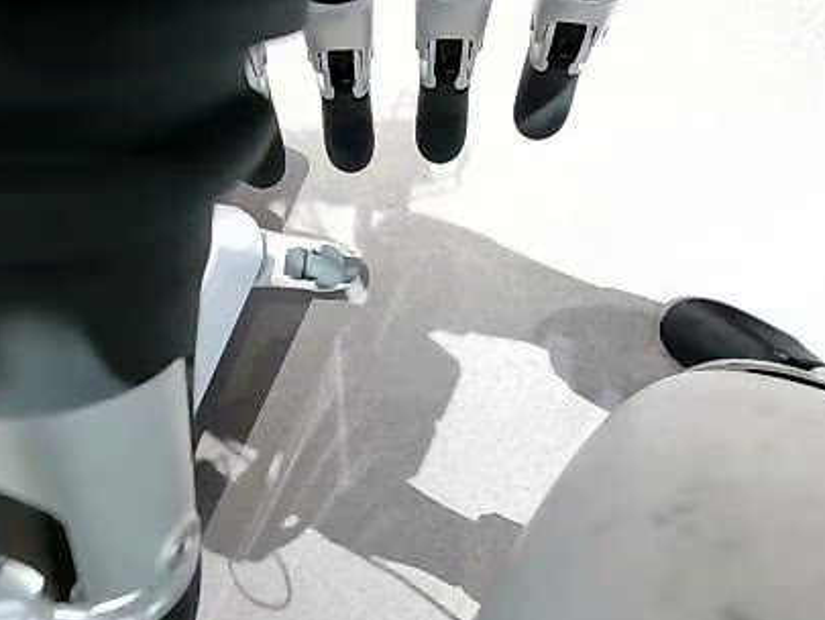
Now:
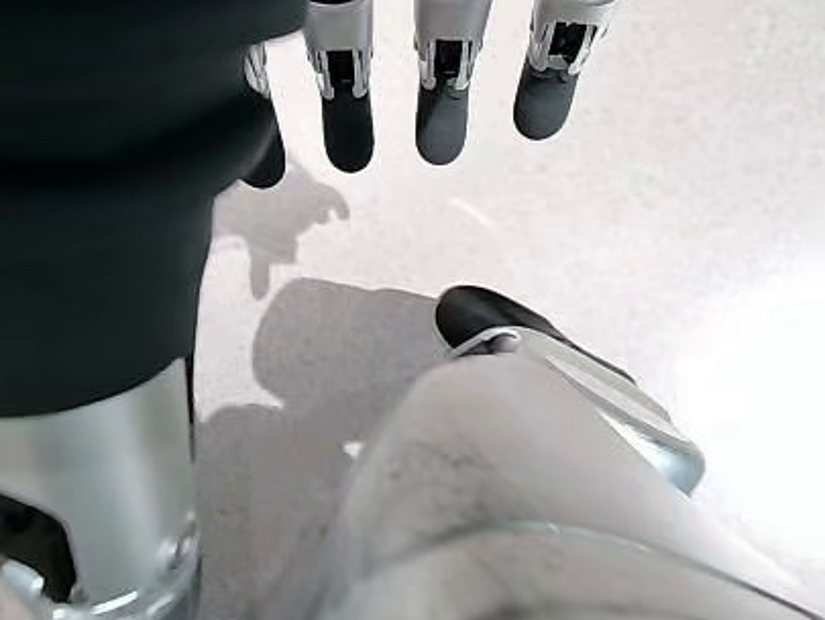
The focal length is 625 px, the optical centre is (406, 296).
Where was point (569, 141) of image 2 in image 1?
[820, 131]
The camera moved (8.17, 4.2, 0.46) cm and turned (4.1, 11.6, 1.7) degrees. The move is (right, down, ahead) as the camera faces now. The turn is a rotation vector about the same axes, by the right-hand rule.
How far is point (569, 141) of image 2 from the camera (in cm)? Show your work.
Match in image 1: (820, 131)
Lens distortion: small
With the camera's turn undone = (820, 131) rotated by (-4.1, -11.6, -1.7) degrees = (649, 183)
Disparity in x = 649 - 569 = 80 px
Pixels from centre = 649 - 406 = 243 px
Depth = (focal length · move right - pixels from centre · move ahead) / disparity = (625 · 8.17 - 243 · 0.46) / 80 = (5106.25 - 111.78) / 80 = 4994.47 / 80 = 62.4 cm
